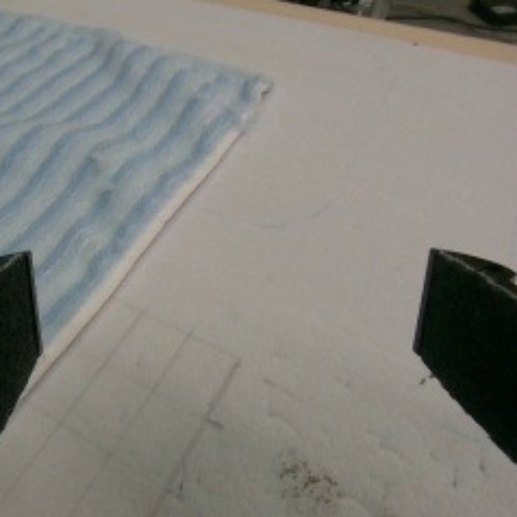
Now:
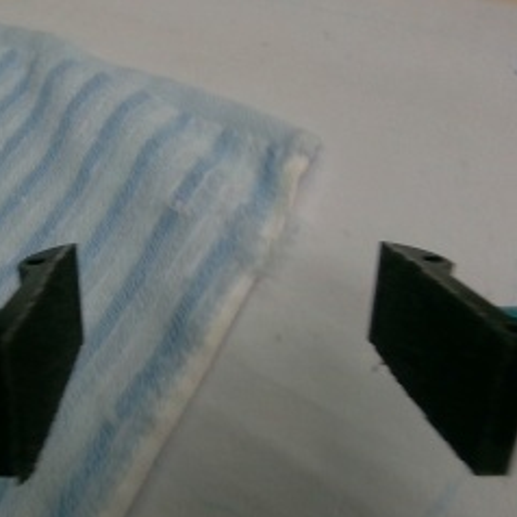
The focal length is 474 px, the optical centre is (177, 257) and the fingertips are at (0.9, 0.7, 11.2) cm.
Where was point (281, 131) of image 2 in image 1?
[252, 75]
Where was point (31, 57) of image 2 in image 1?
[96, 40]
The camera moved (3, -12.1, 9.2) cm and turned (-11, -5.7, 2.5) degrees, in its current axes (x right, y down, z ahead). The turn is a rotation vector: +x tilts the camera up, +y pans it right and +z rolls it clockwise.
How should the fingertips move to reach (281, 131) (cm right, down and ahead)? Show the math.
Same point in image 1: (252, 75)
Lens distortion: small
Without the rotation = (252, 75) rotated by (11, 5.7, -2.5) degrees = (301, -50)
Disparity in y = -50 - 131 = -181 px
Pixels from centre = -50 - 257 = -307 px
Depth = (focal length * move down - pixels from centre * move ahead) / disparity = (474 * (-12.1) - (-307) * 9.2) / (-181) = (-5735.4 - (-2824.4)) / (-181) = -2911 / (-181) = 16.1 cm
Right of the camera = (x - centre x) * depth / focal length = (281 - 177) * 16.1 / 474 = 3.5 cm
Down from the camera = (y - centre y) * depth / focal length = (131 - 257) * 16.1 / 474 = -4.3 cm
Offset = (right, down, depth) - fingertips = (3.5, -4.3, 16.1) - (0.9, 0.7, 11.2) = (2.6, -5.0, 4.9) cm
Between the fingers? no
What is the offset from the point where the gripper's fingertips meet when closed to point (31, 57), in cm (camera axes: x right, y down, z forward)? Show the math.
Same point in image 1: (96, 40)
Lens distortion: small
Without the rotation = (96, 40) rotated by (11, 5.7, -2.5) degrees = (125, -75)
Disparity in y = -75 - 57 = -132 px
Pixels from centre = -75 - 257 = -332 px
Depth = (focal length * move down - pixels from centre * move ahead) / disparity = (474 * (-12.1) - (-332) * 9.2) / (-132) = (-5735.4 - (-3054.4)) / (-132) = -2681 / (-132) = 20.3 cm
Right of the camera = (x - centre x) * depth / focal length = (31 - 177) * 20.3 / 474 = -6.3 cm
Down from the camera = (y - centre y) * depth / focal length = (57 - 257) * 20.3 / 474 = -8.6 cm
Offset = (right, down, depth) - fingertips = (-6.3, -8.6, 20.3) - (0.9, 0.7, 11.2) = (-7.2, -9.3, 9.1) cm
Between the fingers? no
